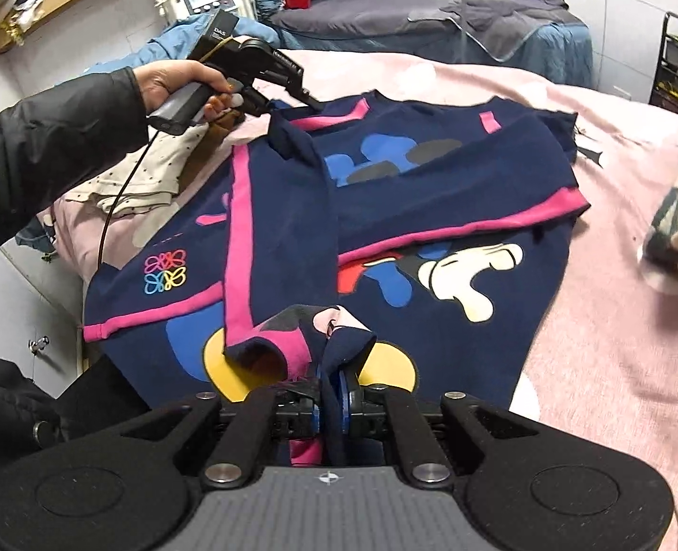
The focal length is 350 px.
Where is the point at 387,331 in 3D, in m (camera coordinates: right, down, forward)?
(0.029, 0.034, 0.212)

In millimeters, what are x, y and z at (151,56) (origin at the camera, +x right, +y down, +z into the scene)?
(-577, -689, 828)

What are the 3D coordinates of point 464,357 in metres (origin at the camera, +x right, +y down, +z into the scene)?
(0.072, 0.046, 0.188)

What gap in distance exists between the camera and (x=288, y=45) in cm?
151.3

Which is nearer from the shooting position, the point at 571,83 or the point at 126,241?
the point at 126,241

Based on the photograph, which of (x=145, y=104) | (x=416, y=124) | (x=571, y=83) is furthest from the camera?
(x=571, y=83)

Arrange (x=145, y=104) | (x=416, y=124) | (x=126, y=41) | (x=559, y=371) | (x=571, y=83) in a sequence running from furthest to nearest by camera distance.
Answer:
(x=126, y=41)
(x=571, y=83)
(x=416, y=124)
(x=145, y=104)
(x=559, y=371)

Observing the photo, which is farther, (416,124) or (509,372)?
(416,124)

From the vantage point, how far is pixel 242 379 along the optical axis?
8.51 inches

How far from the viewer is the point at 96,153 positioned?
0.298m

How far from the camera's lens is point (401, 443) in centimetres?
6.5

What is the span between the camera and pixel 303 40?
142.2 cm

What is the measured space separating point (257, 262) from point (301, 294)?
0.186 feet

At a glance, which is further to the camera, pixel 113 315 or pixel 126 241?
pixel 126 241

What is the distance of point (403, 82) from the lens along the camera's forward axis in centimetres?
52.8

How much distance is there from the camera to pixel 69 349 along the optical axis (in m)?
1.012

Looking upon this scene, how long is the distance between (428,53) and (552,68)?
38.5 centimetres

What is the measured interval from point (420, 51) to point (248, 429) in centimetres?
116.6

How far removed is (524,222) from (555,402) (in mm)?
143

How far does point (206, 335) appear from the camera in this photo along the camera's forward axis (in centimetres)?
24.5

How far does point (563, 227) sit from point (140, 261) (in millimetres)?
380

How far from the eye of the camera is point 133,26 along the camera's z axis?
49.39 inches

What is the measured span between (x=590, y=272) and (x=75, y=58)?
2137mm
